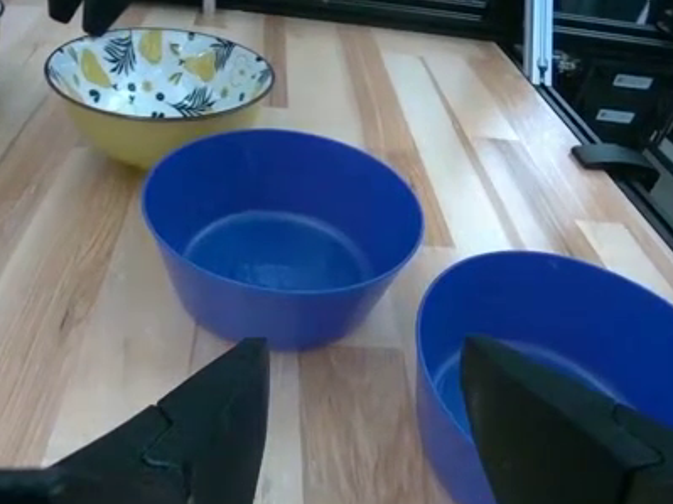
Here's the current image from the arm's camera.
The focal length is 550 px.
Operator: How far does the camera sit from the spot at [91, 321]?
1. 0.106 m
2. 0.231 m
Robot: 2
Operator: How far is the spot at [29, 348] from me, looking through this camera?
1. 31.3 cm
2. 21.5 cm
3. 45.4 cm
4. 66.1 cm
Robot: 2
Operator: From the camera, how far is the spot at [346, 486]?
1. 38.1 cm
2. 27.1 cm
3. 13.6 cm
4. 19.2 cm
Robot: 4
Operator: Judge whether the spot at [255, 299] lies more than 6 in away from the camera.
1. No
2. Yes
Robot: 2
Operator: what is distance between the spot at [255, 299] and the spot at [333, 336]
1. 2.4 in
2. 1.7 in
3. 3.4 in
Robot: 2
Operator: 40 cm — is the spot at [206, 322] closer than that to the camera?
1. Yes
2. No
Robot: 1
